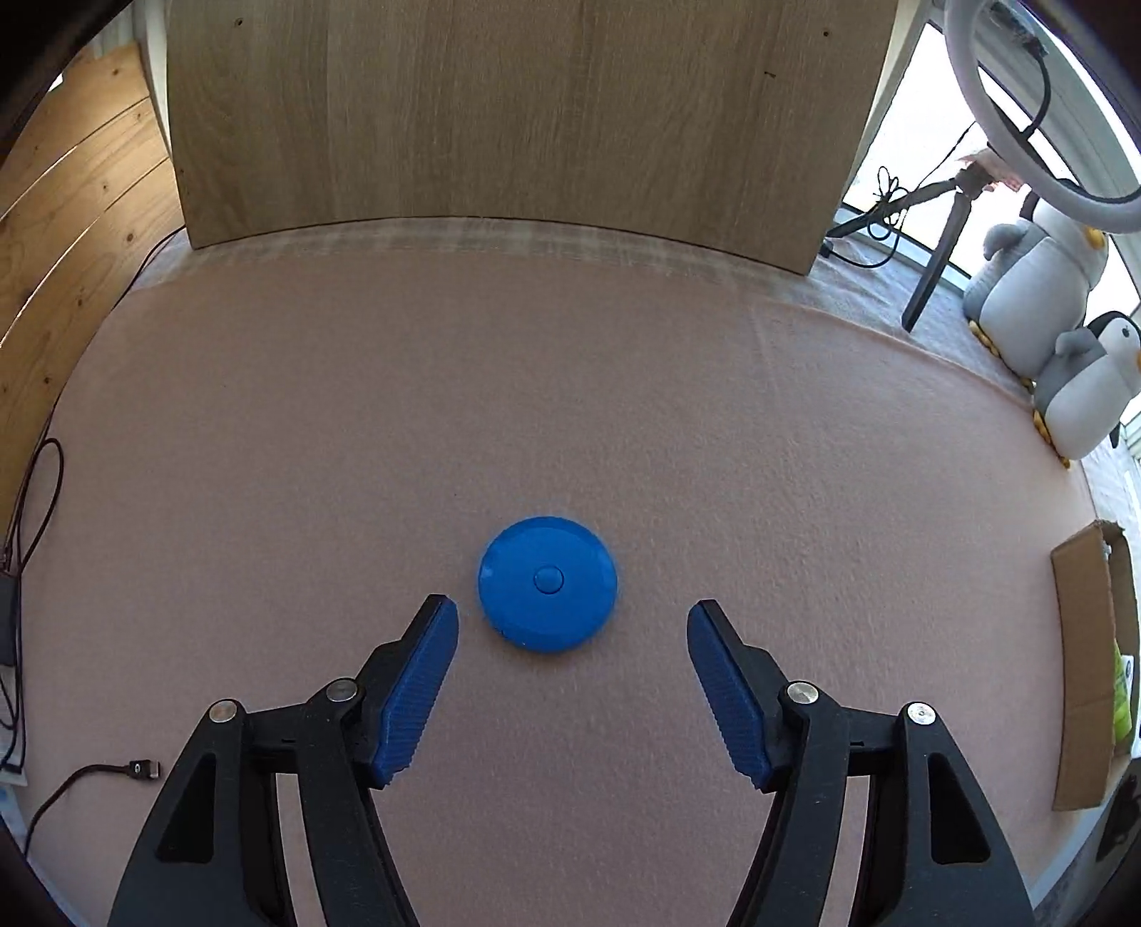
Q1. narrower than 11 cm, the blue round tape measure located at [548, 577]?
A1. yes

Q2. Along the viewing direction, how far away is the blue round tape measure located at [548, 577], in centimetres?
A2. Maybe 15.3 cm.

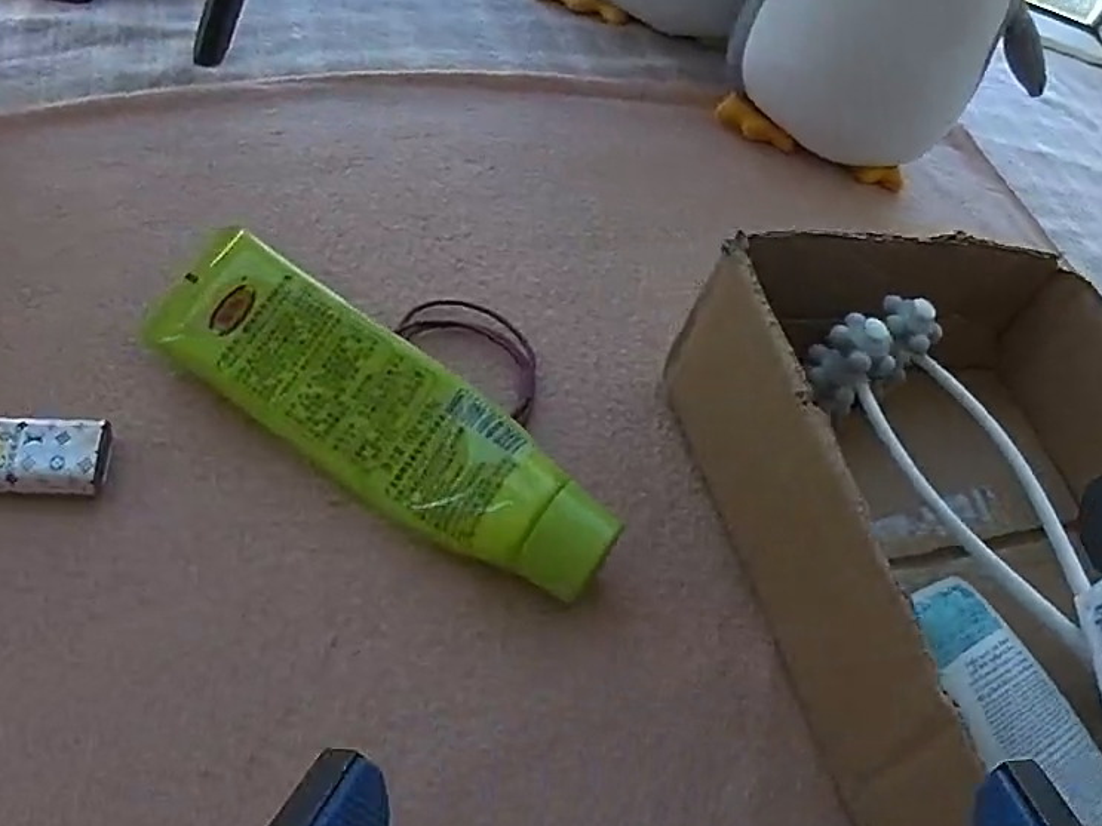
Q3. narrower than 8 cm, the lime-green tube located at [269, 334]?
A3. yes

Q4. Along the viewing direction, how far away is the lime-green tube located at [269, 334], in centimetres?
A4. Maybe 23.8 cm.

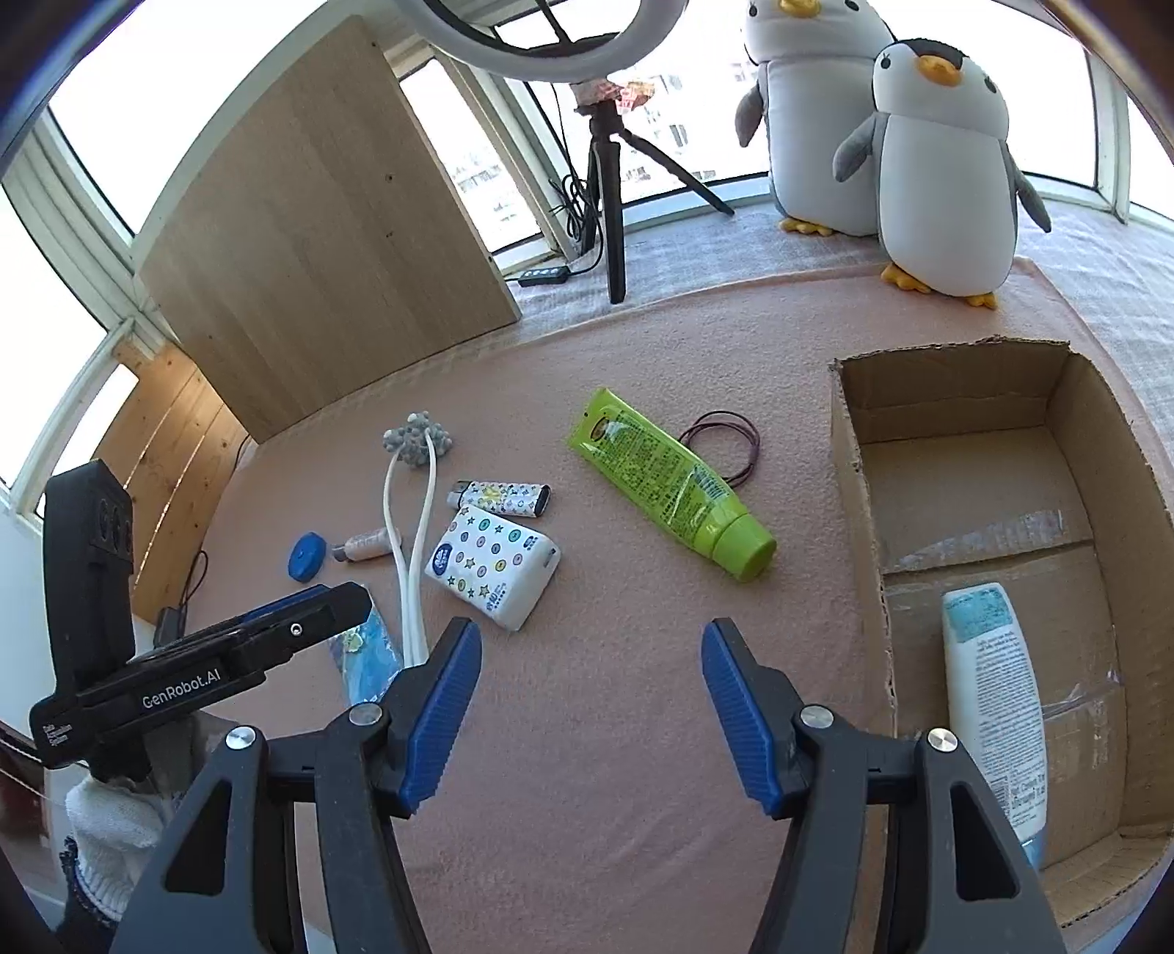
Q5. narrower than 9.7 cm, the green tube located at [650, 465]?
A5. yes

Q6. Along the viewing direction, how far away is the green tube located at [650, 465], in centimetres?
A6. Maybe 25.3 cm.

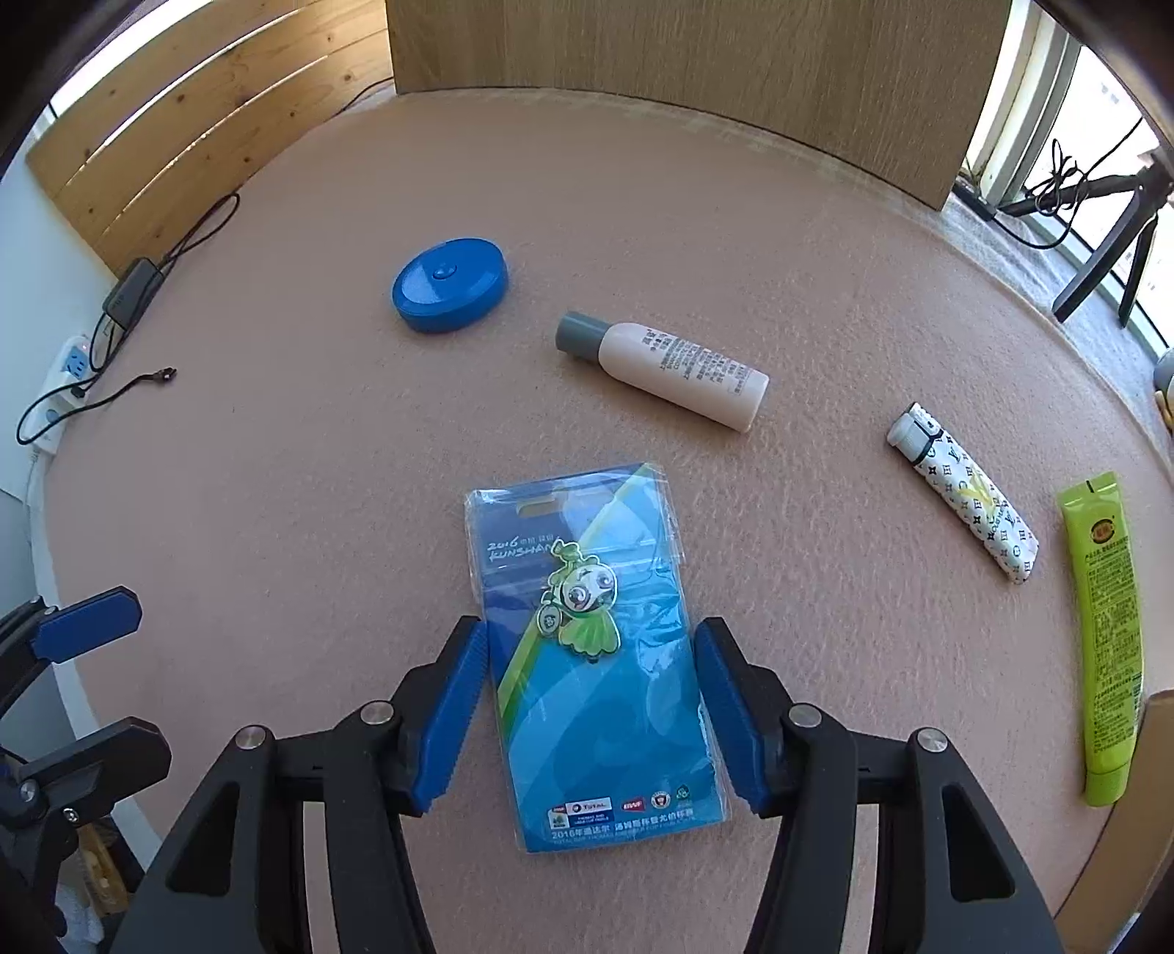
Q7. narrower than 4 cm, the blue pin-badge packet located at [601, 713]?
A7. no

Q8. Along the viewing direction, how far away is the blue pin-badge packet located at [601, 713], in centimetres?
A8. Maybe 10.8 cm.

